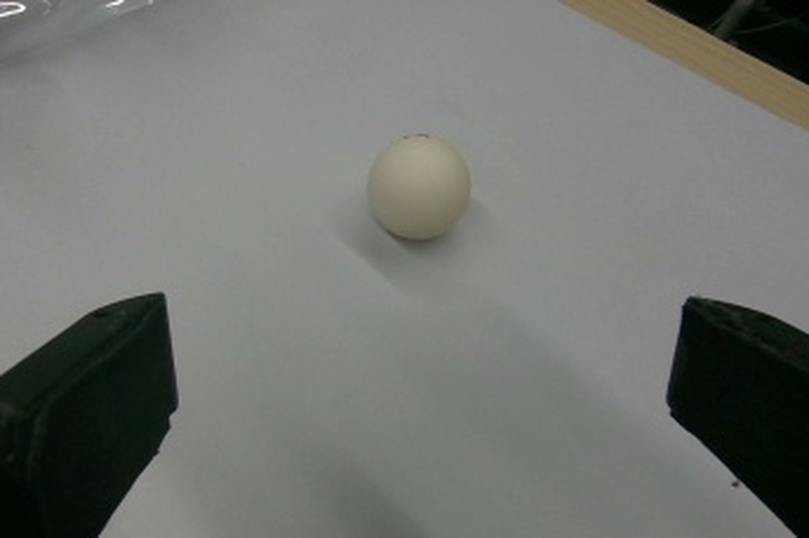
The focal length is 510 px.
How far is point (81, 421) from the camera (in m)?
0.063
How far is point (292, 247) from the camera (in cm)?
20.5
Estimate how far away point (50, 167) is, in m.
0.215
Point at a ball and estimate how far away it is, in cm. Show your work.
Pixel: (417, 186)
Opposite edges: (395, 235), (442, 141)
Span in the image = √((442 - 395)² + (235 - 141)²) = 105 px
Real span ≈ 3.9 cm
Distance = focal length × real span / span in the image = 510 × 3.9 / 105 = 18.9 cm
